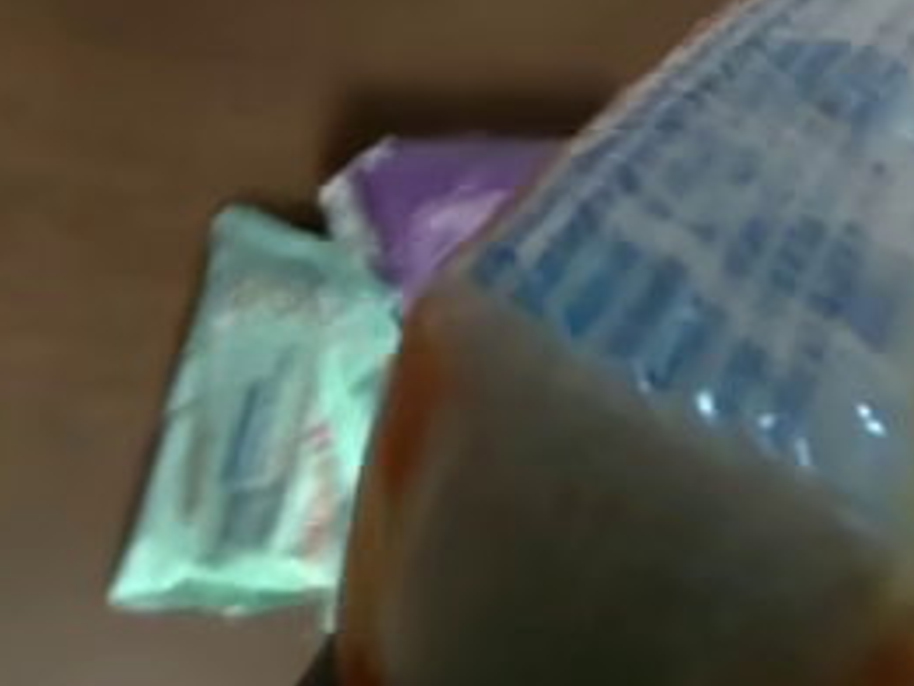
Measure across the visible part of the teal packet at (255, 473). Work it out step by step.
True size: about 12.1 cm
Edge pixels: (217, 609), (321, 238)
Apparent size = sqrt((321 - 217)^2 + (609 - 238)^2) = 385 px
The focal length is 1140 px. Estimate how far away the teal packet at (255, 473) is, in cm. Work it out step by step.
Depth = focal length * true size / apparent size = 1140 * 12.1 / 385 = 35.8 cm
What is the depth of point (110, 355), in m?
0.371
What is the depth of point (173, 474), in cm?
34.9
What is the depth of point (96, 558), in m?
0.359
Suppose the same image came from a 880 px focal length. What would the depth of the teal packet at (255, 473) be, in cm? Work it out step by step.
Depth = focal length * true size / apparent size = 880 * 12.1 / 385 = 27.7 cm
